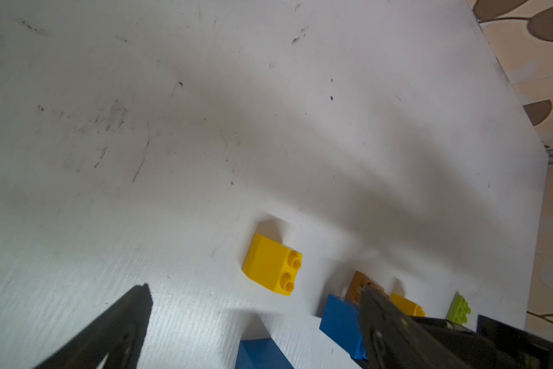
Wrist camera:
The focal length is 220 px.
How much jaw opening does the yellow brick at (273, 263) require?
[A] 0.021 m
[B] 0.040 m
B
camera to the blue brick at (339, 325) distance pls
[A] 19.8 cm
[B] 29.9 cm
A
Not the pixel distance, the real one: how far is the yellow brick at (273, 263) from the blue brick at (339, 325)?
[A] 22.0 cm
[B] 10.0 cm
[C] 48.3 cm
B
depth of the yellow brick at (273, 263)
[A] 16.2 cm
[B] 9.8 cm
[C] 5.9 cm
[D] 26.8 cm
A
